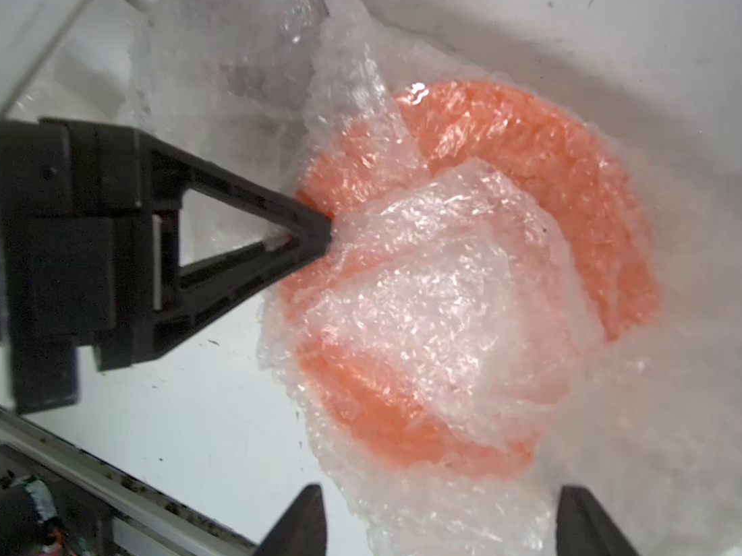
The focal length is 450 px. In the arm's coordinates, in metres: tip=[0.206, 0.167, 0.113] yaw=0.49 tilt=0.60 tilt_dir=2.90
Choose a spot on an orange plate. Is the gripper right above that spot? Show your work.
Orange plate: pixel (541, 155)
Going straight down, the gripper lands at: (552, 367)
Error right in the picture ≈ -0.001 m
Error up in the picture ≈ 0.080 m
Picture right, in the arm's axes = (cos(yaw), sin(yaw)) = (cos(0.49), sin(0.49)) = (0.882, 0.471)
Picture up, in the arm's axes = (-sin(yaw), cos(yaw)) = (-0.471, 0.882)
Move = error right * picture right + error up * picture up = -0.001 * (0.882, 0.471) + 0.080 * (-0.471, 0.882) = (-0.039, 0.070) m
Target = tip + move = (0.206, 0.167) + (-0.039, 0.070) = (0.167, 0.237) m
Length of the move = sqrt((-0.039)^2 + 0.070^2) = 0.080 m
Lined up (within 0.02 m)? 0.080 >= 0.02, so no
